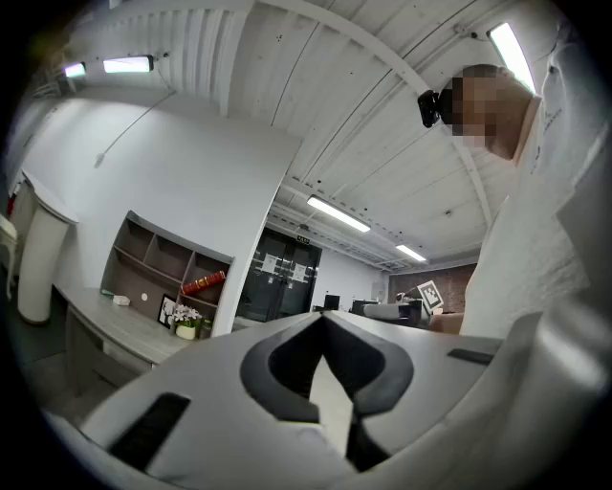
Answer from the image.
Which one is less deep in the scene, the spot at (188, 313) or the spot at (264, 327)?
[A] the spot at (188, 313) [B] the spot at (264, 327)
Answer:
B
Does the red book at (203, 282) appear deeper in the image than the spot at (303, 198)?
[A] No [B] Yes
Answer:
A
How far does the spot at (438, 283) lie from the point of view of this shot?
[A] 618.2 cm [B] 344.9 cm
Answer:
B
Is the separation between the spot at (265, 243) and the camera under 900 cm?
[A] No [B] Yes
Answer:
B
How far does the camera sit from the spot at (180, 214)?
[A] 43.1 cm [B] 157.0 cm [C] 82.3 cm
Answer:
C
